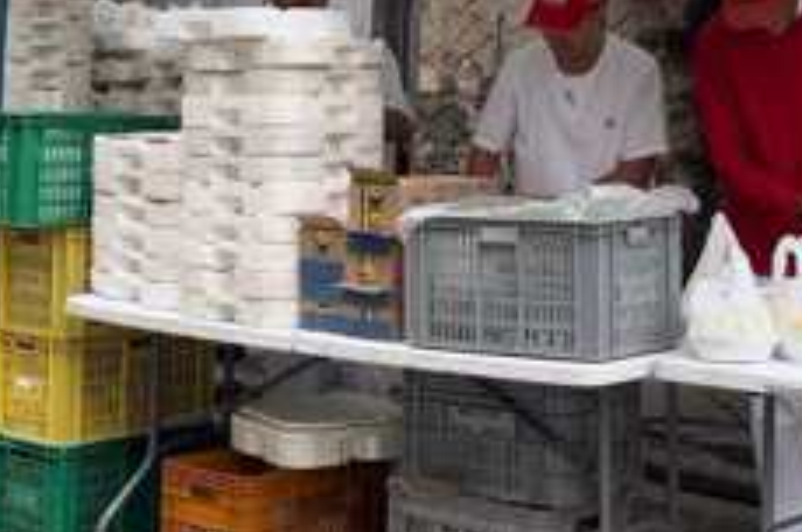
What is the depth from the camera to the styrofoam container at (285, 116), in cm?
556.2
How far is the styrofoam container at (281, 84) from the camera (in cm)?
559.0
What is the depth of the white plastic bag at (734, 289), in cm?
478.5
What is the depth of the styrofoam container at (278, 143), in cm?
553.9
